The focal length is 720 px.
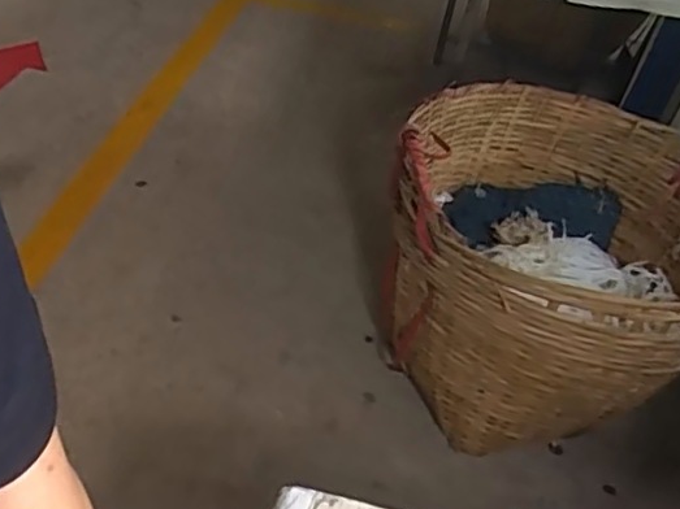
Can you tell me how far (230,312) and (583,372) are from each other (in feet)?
3.042

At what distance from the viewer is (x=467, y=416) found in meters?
1.510

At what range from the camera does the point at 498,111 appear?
175.1 centimetres

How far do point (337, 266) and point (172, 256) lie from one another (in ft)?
1.560

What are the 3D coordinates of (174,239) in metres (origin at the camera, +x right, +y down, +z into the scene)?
(-0.489, -0.044, 2.130)

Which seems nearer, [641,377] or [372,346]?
[641,377]

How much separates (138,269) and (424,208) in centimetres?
104.3

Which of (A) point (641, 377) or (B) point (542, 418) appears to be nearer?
(A) point (641, 377)

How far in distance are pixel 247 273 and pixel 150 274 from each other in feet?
0.882

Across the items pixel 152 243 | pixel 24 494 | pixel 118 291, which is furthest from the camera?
pixel 152 243

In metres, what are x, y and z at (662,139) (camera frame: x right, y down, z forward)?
(0.745, -0.266, 1.685)

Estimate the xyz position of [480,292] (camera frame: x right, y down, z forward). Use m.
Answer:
(0.242, 0.066, 1.262)

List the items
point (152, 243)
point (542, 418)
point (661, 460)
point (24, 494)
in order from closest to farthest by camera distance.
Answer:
point (24, 494) → point (542, 418) → point (661, 460) → point (152, 243)

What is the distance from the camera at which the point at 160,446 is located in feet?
4.968

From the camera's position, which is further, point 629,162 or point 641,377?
point 629,162

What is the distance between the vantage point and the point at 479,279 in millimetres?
1255

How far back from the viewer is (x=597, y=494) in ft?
5.371

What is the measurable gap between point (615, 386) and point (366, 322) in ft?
2.355

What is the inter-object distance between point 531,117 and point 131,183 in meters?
1.228

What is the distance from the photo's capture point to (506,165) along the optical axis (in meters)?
1.861

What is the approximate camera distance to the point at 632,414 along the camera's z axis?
5.661ft

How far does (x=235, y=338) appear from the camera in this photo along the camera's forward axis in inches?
71.39

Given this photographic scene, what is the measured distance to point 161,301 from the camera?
1.890 m
